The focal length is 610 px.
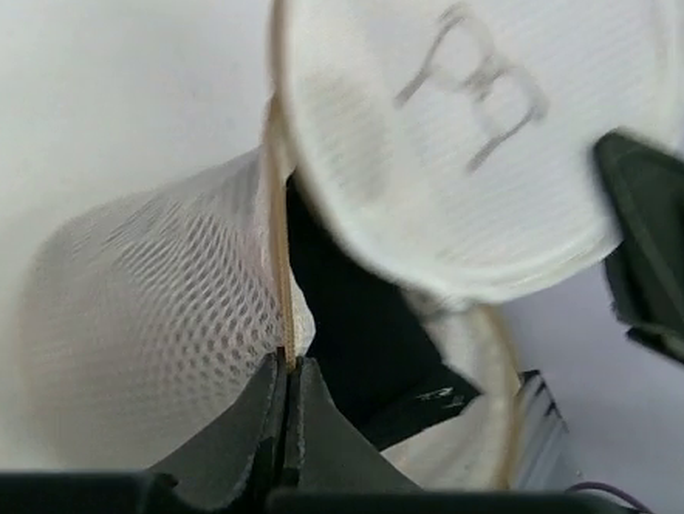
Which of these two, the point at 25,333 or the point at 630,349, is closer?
the point at 25,333

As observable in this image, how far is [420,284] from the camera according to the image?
0.214 m

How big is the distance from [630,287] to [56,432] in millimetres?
276

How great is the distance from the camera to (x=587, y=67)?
9.06 inches

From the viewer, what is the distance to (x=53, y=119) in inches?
14.52

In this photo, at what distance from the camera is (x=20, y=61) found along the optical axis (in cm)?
36.5

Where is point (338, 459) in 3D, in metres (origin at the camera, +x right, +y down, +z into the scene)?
(-0.001, 0.028, 0.082)

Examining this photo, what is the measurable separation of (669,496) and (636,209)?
25.31 inches

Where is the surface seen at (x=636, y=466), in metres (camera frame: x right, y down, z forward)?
(0.360, 0.256, 0.734)

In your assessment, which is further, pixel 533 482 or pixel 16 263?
pixel 533 482

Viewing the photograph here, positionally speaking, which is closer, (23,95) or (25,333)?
(25,333)

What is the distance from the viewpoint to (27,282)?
324 mm

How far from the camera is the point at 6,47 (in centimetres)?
36.1

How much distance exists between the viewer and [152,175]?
16.22 inches

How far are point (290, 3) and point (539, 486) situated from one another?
0.636m

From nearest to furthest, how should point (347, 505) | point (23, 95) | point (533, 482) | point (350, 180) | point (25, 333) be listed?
point (347, 505) < point (350, 180) < point (25, 333) < point (23, 95) < point (533, 482)

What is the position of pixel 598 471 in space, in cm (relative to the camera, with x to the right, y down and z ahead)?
(32.6, 27.3, 76.3)

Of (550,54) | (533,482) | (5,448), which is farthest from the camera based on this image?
(533,482)

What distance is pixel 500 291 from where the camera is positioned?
23.2cm

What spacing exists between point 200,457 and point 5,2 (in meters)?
0.389

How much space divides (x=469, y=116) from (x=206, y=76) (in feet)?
1.029

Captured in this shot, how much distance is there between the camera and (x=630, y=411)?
0.717 meters

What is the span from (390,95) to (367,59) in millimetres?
15
